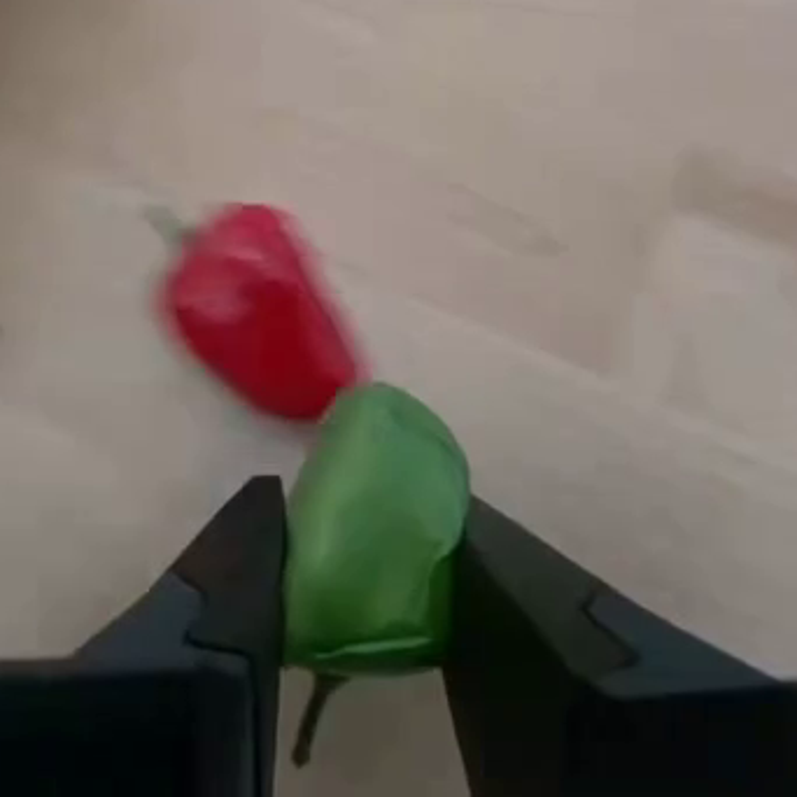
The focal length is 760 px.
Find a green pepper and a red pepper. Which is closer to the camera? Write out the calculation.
Green pepper: pixel (378, 502), depth ≈ 9.0 cm
Red pepper: pixel (243, 299), depth ≈ 12.0 cm
Depths: 9.0 < 12.0
Closer to the camera: green pepper
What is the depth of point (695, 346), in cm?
13.7
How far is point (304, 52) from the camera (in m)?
0.149
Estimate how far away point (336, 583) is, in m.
0.085
